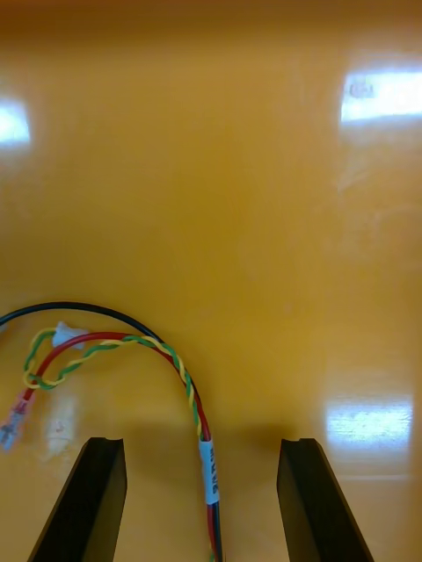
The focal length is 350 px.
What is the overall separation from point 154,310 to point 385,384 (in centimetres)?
7.2

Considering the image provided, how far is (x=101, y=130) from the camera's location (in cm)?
8.4

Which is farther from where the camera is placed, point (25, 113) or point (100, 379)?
point (100, 379)

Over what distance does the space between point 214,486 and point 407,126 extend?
11.8 centimetres

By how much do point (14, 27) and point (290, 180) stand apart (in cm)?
7.3

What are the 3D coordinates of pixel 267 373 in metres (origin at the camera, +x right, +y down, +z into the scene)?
(0.019, 0.028, 0.103)

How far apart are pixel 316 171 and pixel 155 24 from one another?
5.0 cm

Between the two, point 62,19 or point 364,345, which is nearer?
point 62,19

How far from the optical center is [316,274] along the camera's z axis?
9.3 centimetres

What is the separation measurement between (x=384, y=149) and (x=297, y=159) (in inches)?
0.83

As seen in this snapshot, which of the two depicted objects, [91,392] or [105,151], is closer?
[105,151]

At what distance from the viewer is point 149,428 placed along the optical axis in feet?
0.359

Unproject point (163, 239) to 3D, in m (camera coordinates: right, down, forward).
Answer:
(-0.010, -0.011, 0.091)

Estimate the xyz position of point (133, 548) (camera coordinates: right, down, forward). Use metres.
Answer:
(-0.026, 0.098, 0.125)

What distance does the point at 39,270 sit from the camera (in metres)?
0.095

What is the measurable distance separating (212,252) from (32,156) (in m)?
0.051

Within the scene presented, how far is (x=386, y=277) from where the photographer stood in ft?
0.306

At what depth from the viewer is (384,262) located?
92 millimetres

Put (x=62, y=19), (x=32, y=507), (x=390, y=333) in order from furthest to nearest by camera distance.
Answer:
(x=32, y=507)
(x=390, y=333)
(x=62, y=19)

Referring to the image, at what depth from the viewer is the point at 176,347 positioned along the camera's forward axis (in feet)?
0.330

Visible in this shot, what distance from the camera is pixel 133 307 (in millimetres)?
97

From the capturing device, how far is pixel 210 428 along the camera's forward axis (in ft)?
0.357

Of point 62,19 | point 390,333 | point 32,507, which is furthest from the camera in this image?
point 32,507
